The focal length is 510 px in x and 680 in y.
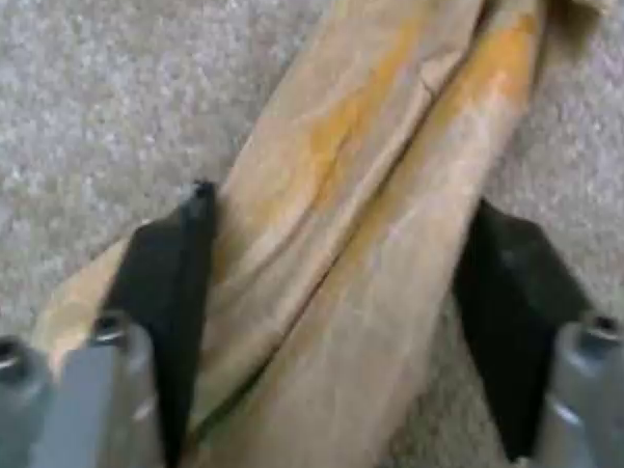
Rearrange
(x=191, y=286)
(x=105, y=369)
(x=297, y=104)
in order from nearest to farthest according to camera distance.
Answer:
1. (x=105, y=369)
2. (x=191, y=286)
3. (x=297, y=104)

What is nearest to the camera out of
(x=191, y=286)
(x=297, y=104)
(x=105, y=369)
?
(x=105, y=369)

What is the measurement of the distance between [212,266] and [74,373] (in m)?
0.045

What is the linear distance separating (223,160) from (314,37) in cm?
3.4

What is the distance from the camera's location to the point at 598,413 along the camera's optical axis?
0.079m

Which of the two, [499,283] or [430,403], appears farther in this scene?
[430,403]

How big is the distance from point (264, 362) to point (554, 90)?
9.9 cm

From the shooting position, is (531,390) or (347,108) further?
(347,108)

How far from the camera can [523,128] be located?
14.2 centimetres

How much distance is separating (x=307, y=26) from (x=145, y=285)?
0.081m

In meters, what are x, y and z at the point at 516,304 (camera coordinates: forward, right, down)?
(0.095, 0.037, 0.010)

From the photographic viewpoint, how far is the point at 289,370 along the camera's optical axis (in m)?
0.106

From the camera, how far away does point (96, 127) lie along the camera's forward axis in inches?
5.32

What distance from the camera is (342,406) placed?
0.103 metres

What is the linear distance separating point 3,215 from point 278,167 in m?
0.075

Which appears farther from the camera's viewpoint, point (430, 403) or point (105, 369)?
point (430, 403)

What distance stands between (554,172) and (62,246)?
0.429 ft

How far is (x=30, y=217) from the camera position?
5.07 inches

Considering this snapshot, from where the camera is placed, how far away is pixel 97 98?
0.137 metres

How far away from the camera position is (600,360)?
0.081m

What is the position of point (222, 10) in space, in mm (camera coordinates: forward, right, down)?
(144, -26, -48)

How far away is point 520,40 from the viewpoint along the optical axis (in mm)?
115

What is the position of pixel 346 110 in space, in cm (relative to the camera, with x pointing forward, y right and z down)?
(11.7, 0.8, -2.1)
